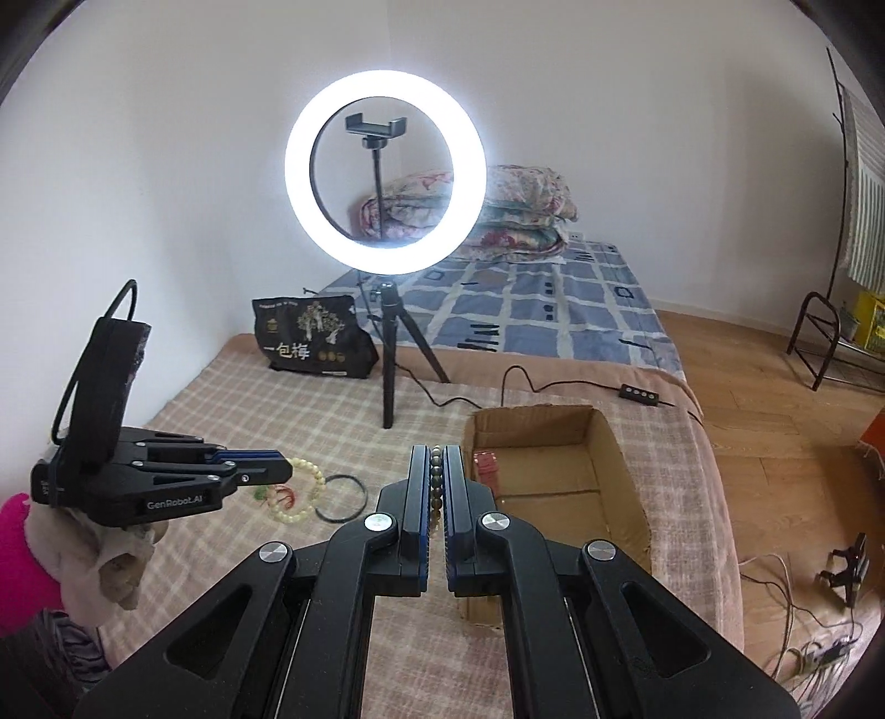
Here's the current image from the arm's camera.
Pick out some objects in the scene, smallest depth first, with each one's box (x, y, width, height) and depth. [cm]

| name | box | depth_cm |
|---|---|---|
| ring light | [285, 70, 201, 205] | 28.3 |
| cardboard box | [459, 405, 192, 222] | 38.3 |
| black snack bag | [253, 295, 126, 83] | 56.5 |

